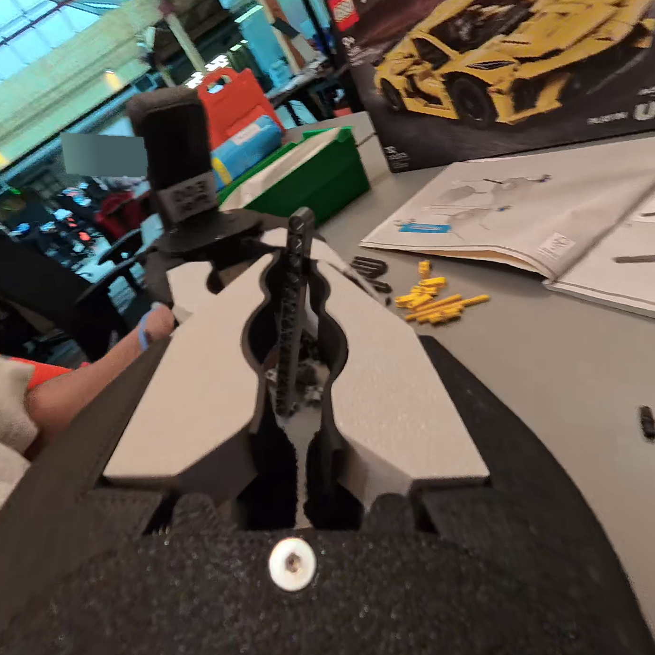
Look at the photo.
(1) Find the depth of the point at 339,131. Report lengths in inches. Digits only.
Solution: 23
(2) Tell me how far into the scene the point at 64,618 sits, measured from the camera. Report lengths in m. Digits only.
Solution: 0.05
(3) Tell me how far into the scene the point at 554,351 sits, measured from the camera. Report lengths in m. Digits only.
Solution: 0.27
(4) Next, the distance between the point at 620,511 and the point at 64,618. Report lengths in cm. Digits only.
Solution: 23
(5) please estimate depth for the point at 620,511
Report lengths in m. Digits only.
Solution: 0.19
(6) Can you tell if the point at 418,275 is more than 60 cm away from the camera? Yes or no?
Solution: No
